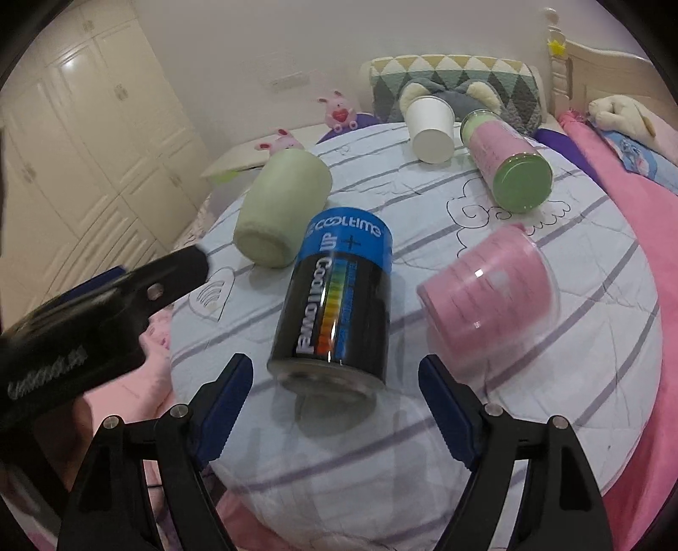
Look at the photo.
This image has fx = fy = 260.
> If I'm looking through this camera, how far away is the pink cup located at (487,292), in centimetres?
11.4 cm
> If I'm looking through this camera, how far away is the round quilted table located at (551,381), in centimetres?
11.1 cm
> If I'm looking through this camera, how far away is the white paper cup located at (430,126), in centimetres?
24.2 cm
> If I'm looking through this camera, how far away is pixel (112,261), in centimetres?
122.8 cm
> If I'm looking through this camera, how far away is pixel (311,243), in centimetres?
15.6 cm
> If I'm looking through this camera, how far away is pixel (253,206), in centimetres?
20.9 cm
